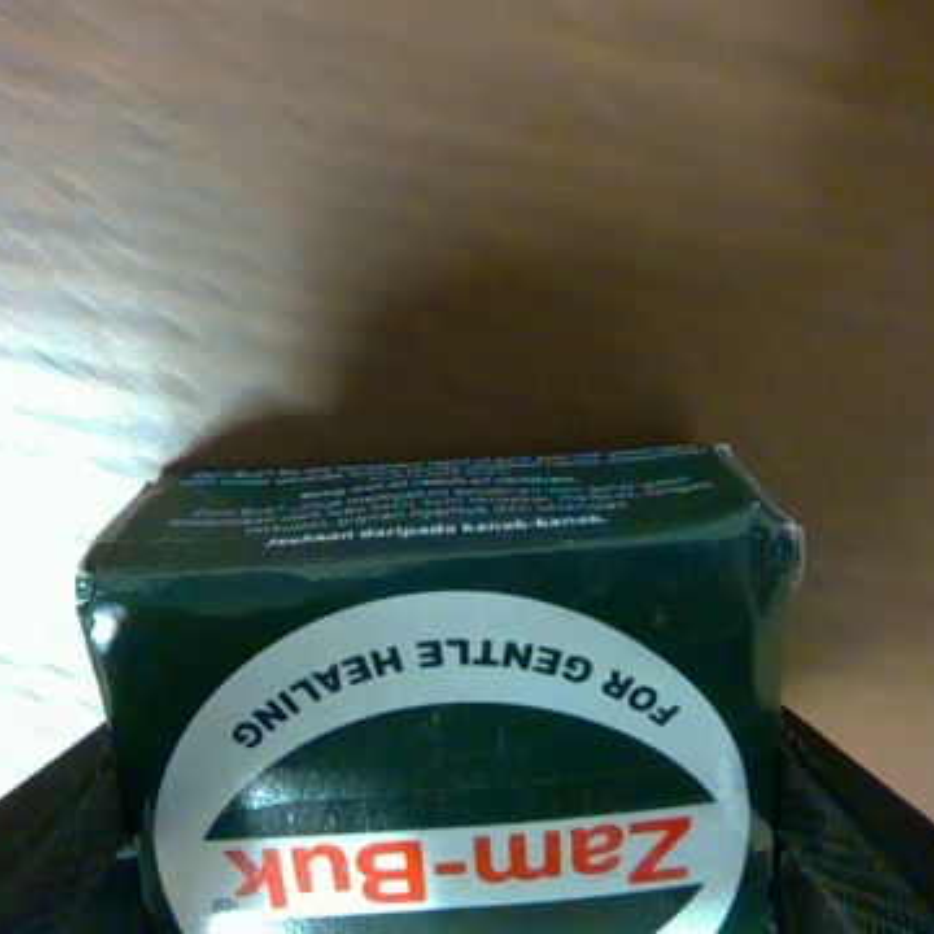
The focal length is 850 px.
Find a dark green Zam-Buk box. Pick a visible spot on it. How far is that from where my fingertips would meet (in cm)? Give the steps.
Where the fingertips would meet: pixel (460, 772), depth ≈ 9.5 cm
Dark green Zam-Buk box: pixel (437, 657), depth ≈ 7.0 cm
Forward = object depth − fingertip depth = 7.0 − 9.5 = -2.5 cm
Right of the fingertips ≈ -0.2 cm
Down from the fingertips ≈ -1.9 cm
Straight-line distance = √(forward² + right² + down²) = √((-2.5)² + (-0.2)² + (-1.9)²) = 3.1 cm
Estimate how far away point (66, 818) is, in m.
0.068
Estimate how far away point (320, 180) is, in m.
0.087
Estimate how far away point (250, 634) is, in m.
0.069
